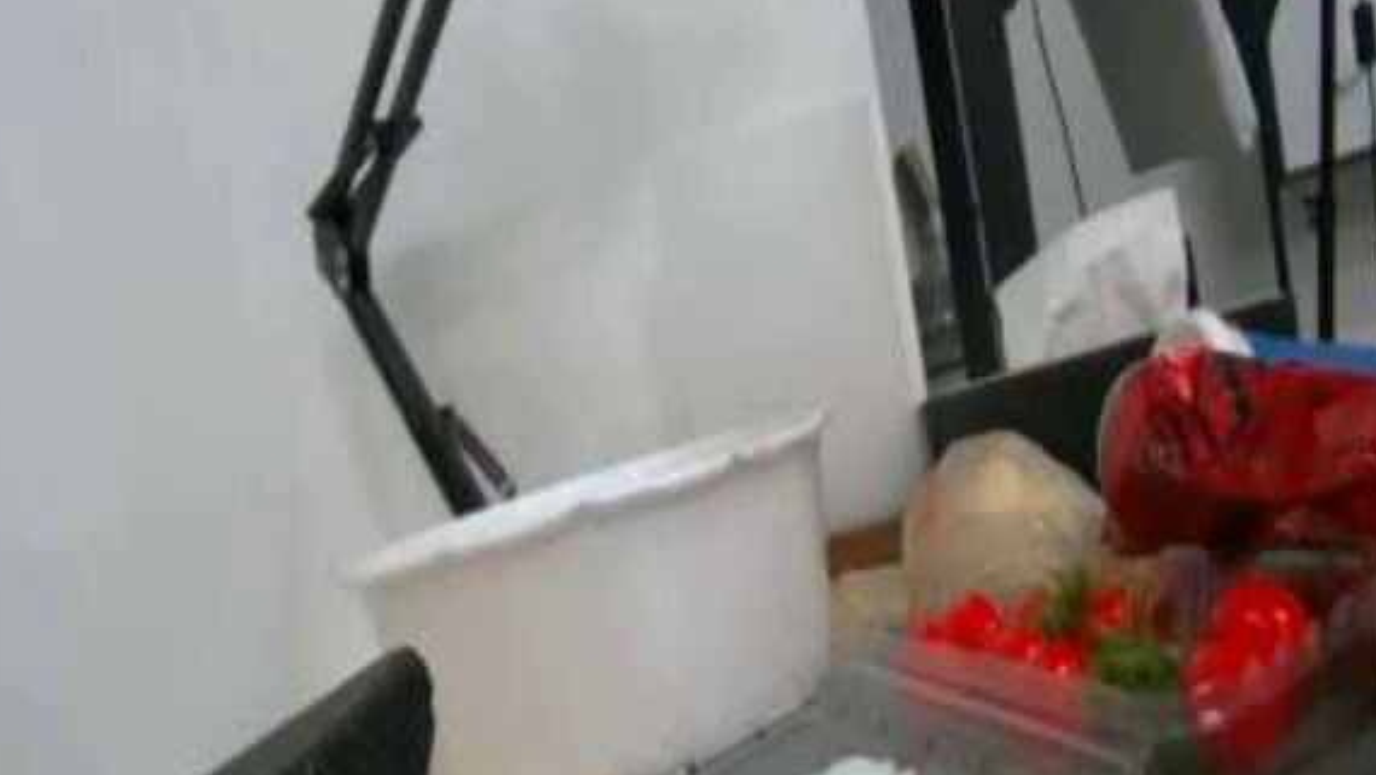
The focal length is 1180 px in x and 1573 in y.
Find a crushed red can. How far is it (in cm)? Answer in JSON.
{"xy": [1242, 455], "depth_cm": 38.8}
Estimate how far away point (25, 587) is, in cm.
91.2
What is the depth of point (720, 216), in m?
0.788
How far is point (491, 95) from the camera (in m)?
0.837
